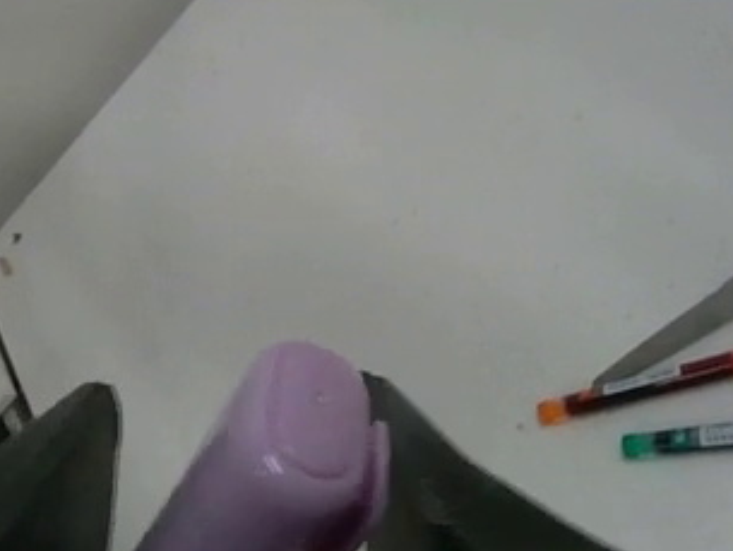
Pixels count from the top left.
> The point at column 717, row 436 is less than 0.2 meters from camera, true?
no
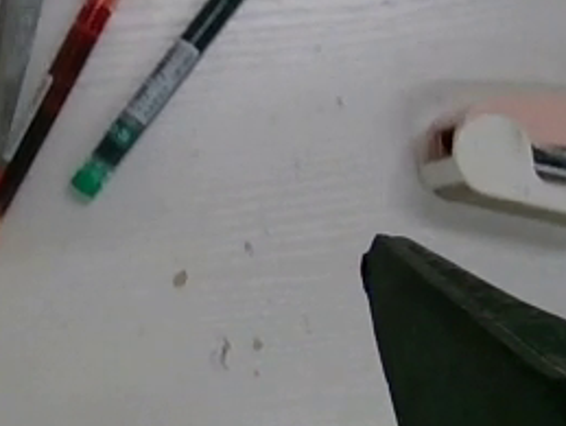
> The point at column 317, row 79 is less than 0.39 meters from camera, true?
yes
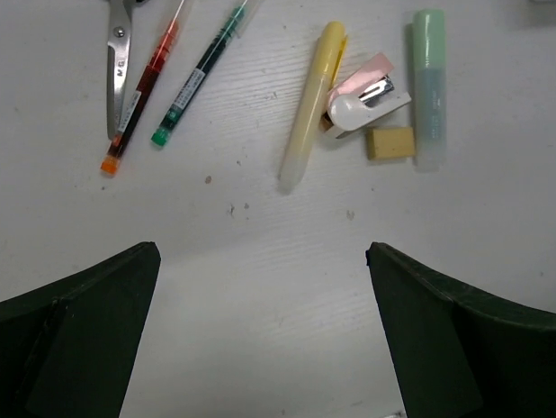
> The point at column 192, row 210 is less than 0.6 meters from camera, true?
yes
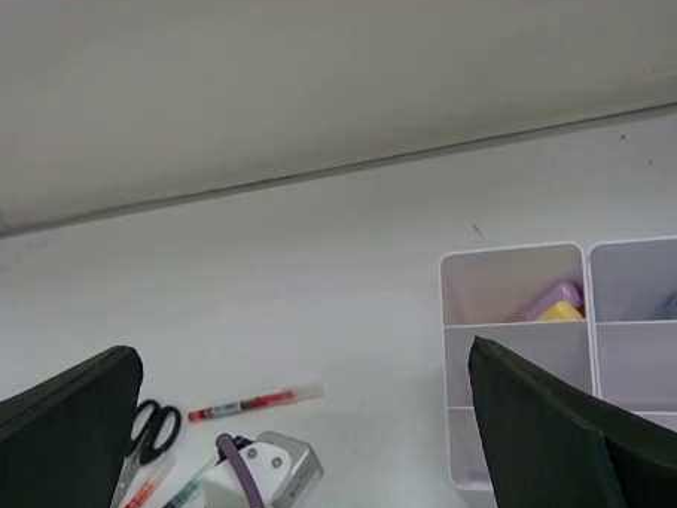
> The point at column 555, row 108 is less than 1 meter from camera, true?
yes
